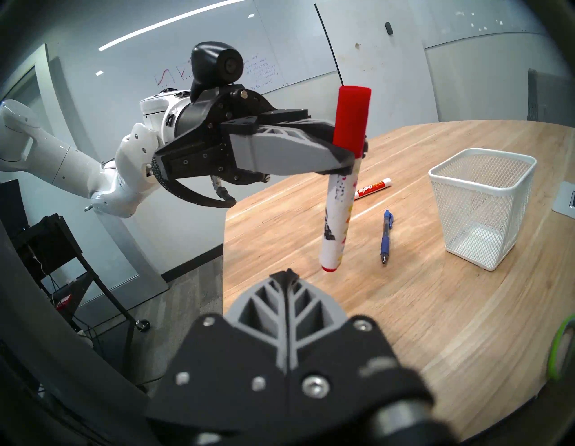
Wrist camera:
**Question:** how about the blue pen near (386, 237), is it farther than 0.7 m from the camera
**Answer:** Nope

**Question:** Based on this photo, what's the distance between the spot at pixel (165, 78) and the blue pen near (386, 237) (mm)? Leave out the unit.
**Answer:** 2013

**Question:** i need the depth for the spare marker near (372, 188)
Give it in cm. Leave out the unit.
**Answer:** 47.6

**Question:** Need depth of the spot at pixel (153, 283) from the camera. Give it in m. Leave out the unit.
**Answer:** 1.880

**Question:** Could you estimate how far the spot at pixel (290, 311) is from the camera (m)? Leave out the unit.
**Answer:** 0.086

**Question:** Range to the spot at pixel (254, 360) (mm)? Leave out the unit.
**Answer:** 59

